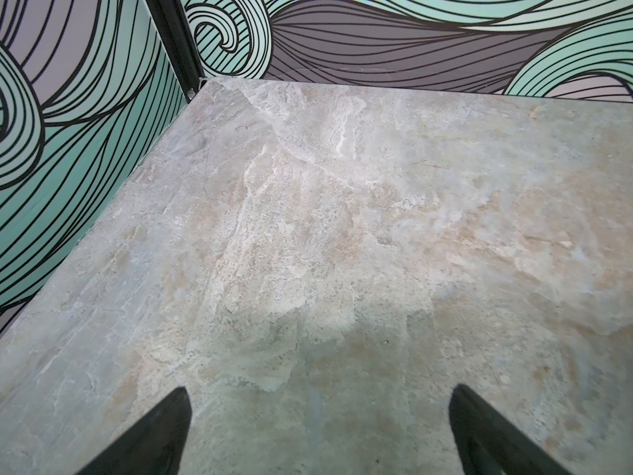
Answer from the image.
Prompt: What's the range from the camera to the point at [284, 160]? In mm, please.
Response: Somewhere near 273 millimetres.

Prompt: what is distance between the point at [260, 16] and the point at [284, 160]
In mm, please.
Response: 218 millimetres or so.

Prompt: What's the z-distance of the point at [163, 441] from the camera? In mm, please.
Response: I'd estimate 78 millimetres.

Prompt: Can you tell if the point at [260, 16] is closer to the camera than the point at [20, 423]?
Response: no

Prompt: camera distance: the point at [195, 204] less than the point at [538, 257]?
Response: no

